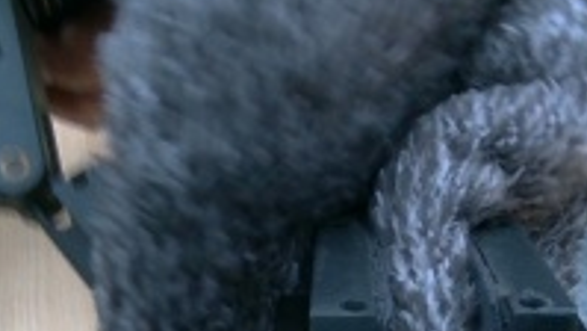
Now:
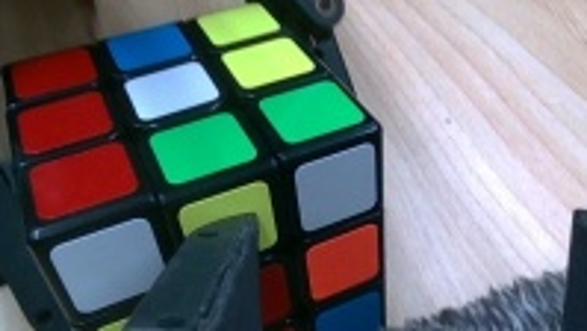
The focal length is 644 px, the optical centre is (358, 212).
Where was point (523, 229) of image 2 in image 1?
out of view
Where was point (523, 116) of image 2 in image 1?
hidden
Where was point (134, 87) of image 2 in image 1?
out of view
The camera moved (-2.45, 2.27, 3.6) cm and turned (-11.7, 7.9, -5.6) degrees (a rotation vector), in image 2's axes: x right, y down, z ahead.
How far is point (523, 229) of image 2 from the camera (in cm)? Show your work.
Match in image 1: out of view, so can't triangulate
Depth by eye ≈ 18.0 cm
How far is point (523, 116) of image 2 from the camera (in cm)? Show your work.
Match in image 1: hidden, so can't triangulate
Depth by eye ≈ 20.5 cm
